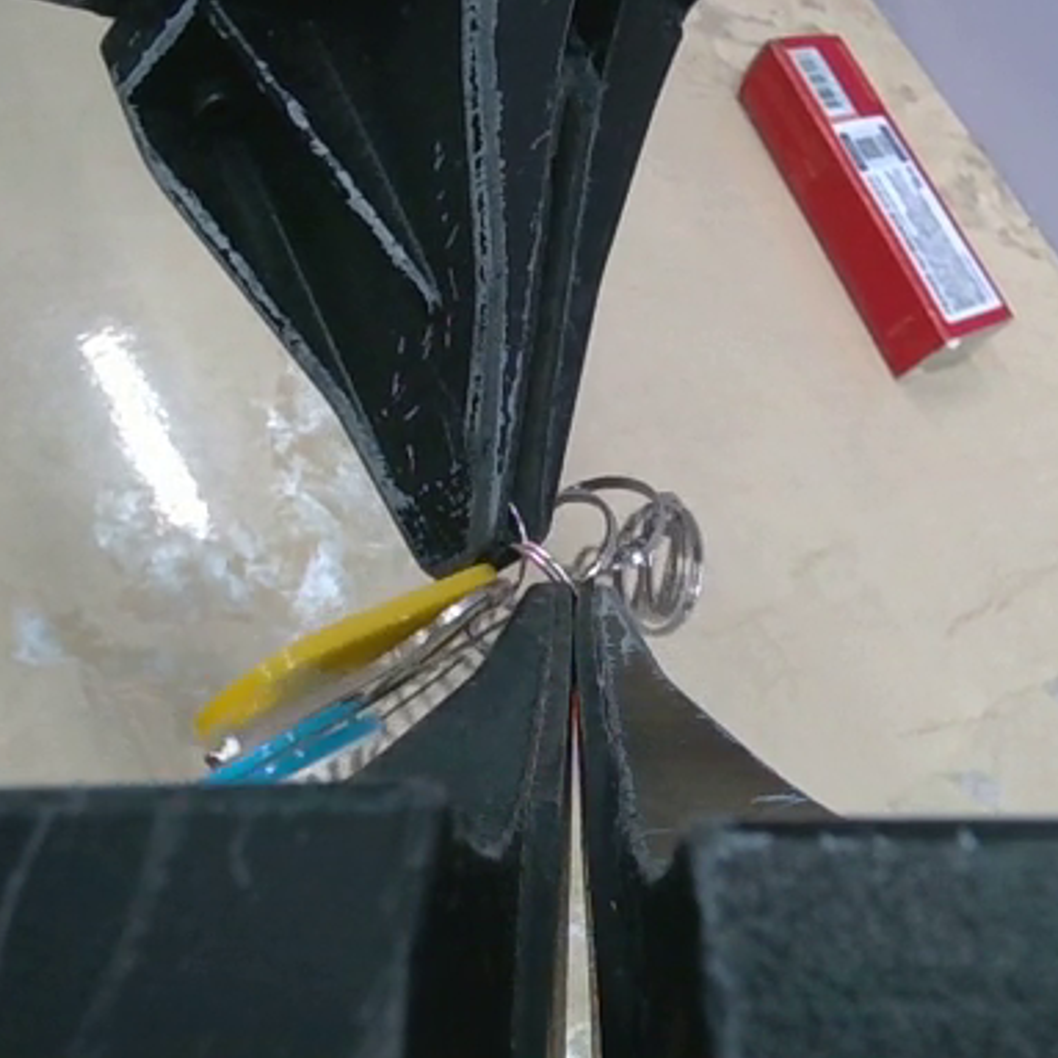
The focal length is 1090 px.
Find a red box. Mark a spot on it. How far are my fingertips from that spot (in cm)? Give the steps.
Where the fingertips would meet: pixel (575, 606), depth: about 14.9 cm
Red box: pixel (924, 291), depth: about 52.5 cm
Ahead = object depth - fingertip depth = 52.5 - 14.9 = 37.6 cm
Right of the fingertips: about 16.5 cm
Down from the fingertips: about -10.7 cm
Total distance = sqrt(ahead^2 + right^2 + down^2) = sqrt(37.6^2 + 16.5^2 + (-10.7)^2) = 42.4 cm
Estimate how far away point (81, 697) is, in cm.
37.8
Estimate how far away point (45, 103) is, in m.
0.46
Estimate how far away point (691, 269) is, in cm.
53.8
